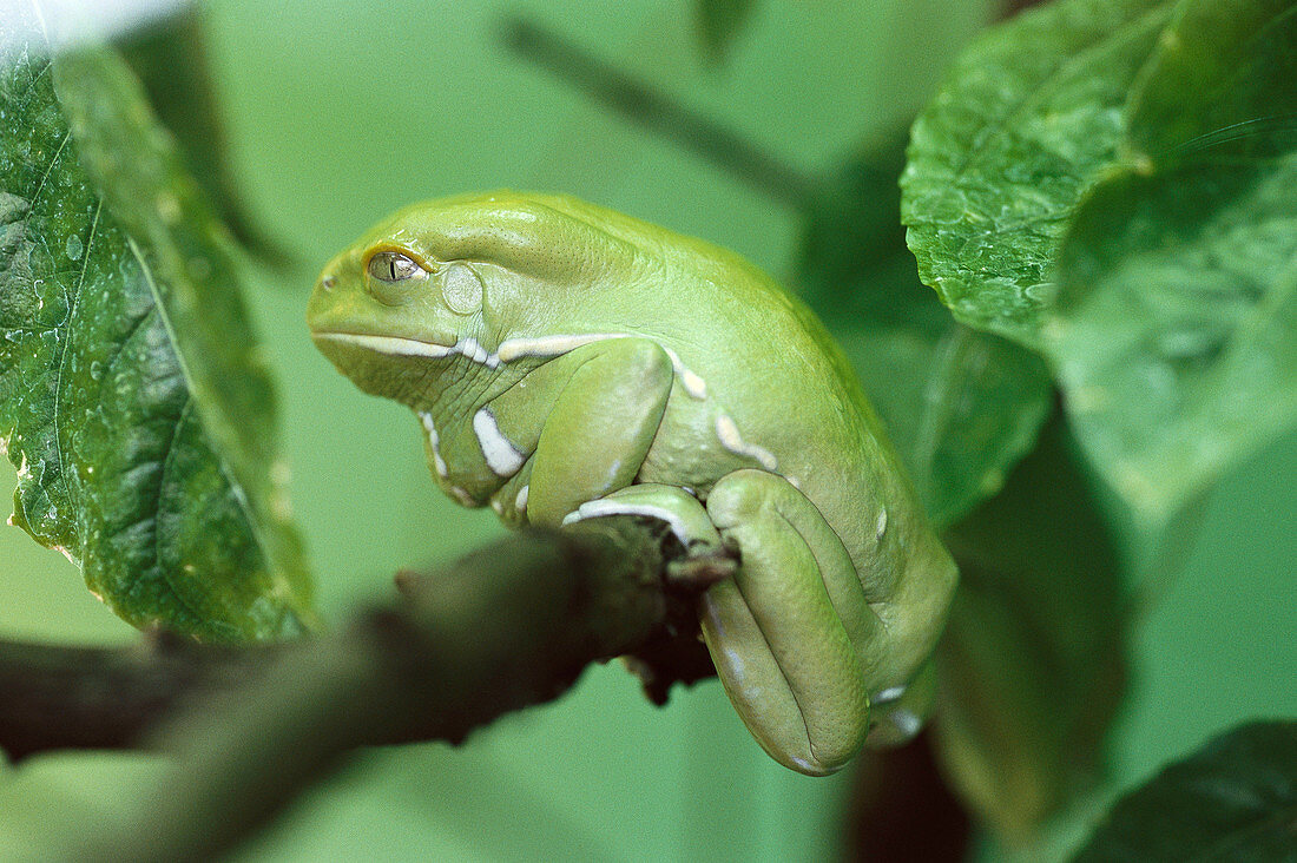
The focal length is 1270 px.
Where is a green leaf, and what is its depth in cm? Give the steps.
Pixel: (1032, 646)
Edges: (1012, 841), (1054, 421)
Size in pixels = √((1054 − 1012)² + (841 − 421)²) = 422 px
Physical size ≈ 5.2 cm
Distance from the camera = focal length × physical size ÷ size in pixels = 1270 × 5.2 ÷ 422 = 15.6 cm
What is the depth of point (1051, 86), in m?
0.110
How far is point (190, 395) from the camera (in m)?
0.101
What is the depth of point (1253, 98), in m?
0.084
